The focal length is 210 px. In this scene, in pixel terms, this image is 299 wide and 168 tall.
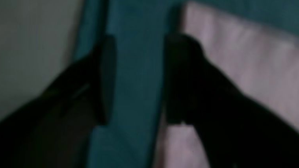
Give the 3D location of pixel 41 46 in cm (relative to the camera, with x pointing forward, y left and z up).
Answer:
(16.6, 8.5, 3.0)

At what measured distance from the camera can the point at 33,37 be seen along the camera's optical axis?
0.163 meters

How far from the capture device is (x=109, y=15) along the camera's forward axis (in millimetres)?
182

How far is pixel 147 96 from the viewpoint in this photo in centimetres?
20.2

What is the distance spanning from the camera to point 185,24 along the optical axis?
8.25 inches

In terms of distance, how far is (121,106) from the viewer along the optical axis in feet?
0.635

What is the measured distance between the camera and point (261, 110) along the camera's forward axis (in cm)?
6.4

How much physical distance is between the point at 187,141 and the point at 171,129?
23 millimetres

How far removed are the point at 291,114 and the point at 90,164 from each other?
0.246m

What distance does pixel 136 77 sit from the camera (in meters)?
0.197

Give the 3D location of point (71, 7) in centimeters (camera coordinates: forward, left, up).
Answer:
(17.1, 6.4, 6.3)

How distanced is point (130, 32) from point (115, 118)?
78mm

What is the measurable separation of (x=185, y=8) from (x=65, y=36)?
0.116 m

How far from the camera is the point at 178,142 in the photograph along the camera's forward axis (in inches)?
8.56

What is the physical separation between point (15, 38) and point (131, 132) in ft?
0.406

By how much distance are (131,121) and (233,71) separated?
0.407 ft

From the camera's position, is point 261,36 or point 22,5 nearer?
point 22,5

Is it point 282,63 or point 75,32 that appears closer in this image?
point 75,32

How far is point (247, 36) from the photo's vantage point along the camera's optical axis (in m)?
0.237

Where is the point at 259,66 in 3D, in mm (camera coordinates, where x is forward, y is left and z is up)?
(247, -127, 21)
